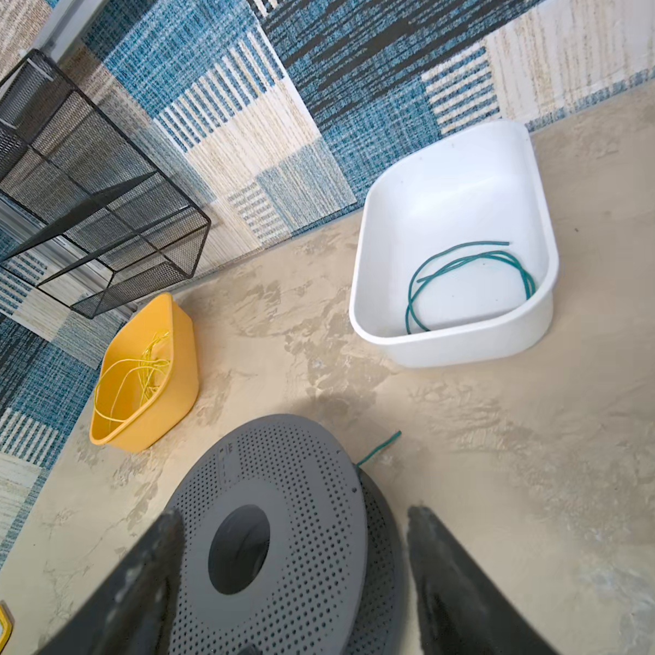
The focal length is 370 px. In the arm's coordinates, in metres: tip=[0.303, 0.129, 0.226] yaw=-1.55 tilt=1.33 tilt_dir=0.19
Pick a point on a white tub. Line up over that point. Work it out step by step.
White tub: pixel (447, 346)
Where the gripper would land: (495, 643)
Error right in the image: about 0.038 m, ignoring height (the point only appears left of the landing spot because of the viewpoint)
Error up in the image: about 0.162 m
Image right, in the arm's axes = (cos(yaw), sin(yaw)) = (cos(-1.55), sin(-1.55)) = (0.021, -1.000)
Image up, in the arm's axes = (-sin(yaw), cos(yaw)) = (1.000, 0.021)
Move = error right * image right + error up * image up = 0.038 * (0.021, -1.000) + 0.162 * (1.000, 0.021) = (0.163, -0.035) m
New position = tip + move = (0.303, 0.129) + (0.163, -0.035) = (0.466, 0.094) m
Length of the move = sqrt(0.163^2 + (-0.035)^2) = 0.167 m
Lined up before moving (within 0.02 m)? 0.167 >= 0.02, so no
